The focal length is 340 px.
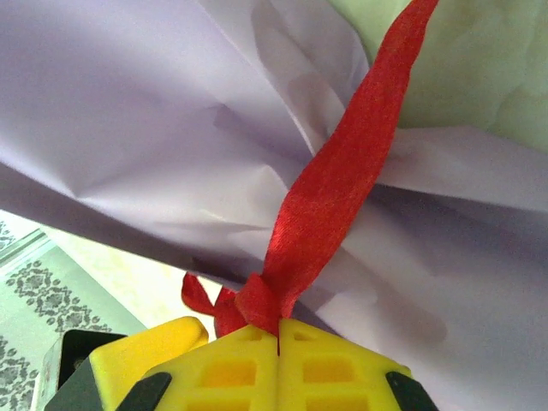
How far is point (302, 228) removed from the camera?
8.5 cm

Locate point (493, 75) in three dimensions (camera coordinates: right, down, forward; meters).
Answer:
(0.063, -0.038, 0.096)

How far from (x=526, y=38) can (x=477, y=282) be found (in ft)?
0.212

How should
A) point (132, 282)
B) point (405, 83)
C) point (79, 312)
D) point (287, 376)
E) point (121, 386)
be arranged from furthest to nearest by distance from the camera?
point (79, 312)
point (132, 282)
point (121, 386)
point (405, 83)
point (287, 376)

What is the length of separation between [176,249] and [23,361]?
72.5cm

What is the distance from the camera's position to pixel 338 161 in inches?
3.26

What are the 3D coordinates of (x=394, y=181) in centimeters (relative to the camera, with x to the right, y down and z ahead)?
(3.4, -0.8, 9.5)

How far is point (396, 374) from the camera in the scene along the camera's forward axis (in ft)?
0.205

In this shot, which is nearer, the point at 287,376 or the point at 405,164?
the point at 287,376

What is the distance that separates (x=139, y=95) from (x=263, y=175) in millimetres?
67

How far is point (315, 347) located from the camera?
0.073 metres

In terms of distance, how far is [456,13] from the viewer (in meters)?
0.092

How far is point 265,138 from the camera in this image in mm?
114

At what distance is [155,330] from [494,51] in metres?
0.141

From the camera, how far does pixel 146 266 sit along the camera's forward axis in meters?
0.406

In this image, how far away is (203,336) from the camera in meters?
0.123

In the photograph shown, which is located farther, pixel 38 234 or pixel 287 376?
pixel 38 234
